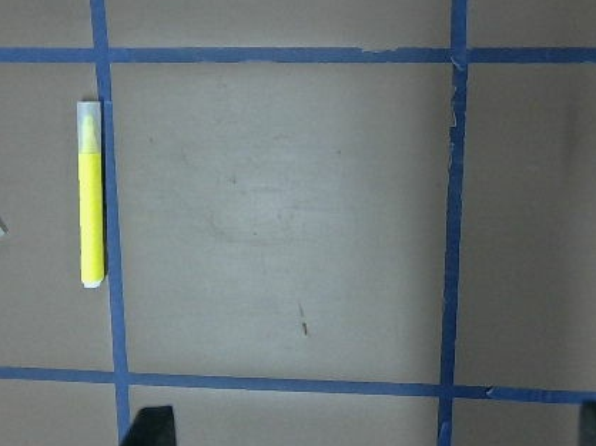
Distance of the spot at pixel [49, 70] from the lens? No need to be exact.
45 centimeters
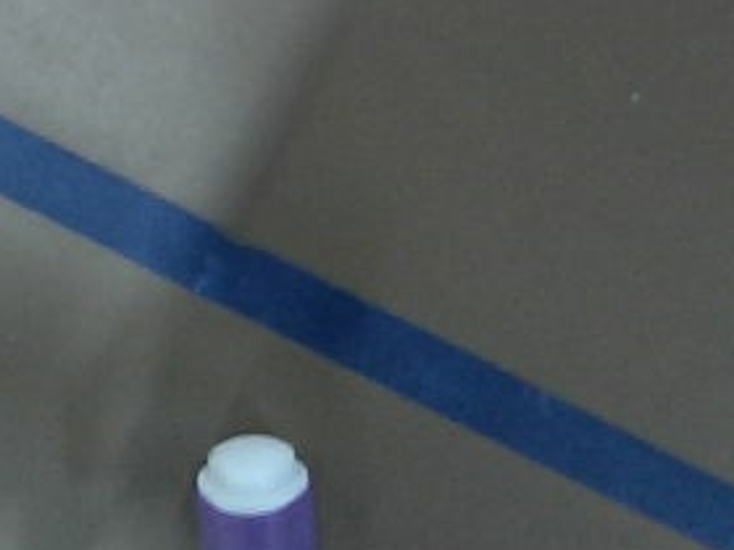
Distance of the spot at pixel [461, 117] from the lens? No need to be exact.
16 centimeters
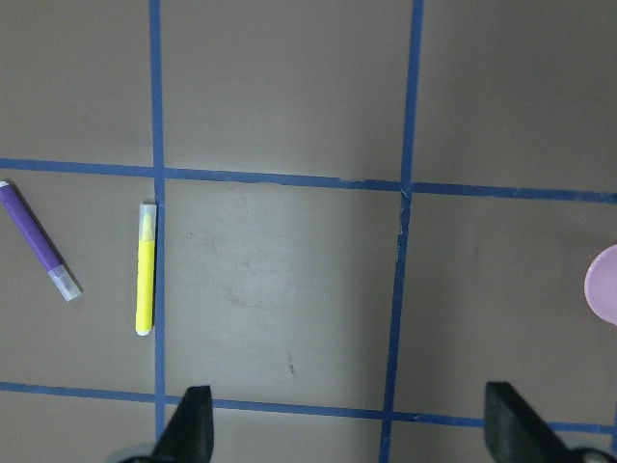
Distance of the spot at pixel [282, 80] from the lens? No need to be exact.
42 centimeters
